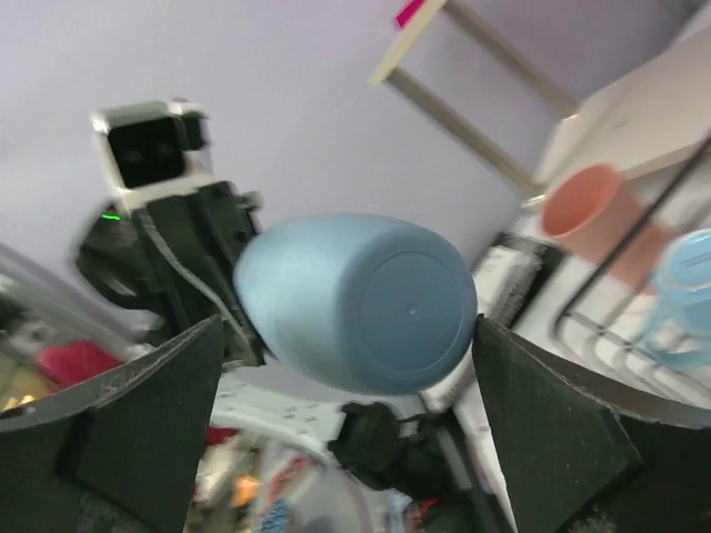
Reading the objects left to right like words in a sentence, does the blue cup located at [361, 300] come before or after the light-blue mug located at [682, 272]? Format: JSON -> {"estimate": "before"}
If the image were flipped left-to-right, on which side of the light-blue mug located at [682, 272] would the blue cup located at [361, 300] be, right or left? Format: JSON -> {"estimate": "right"}
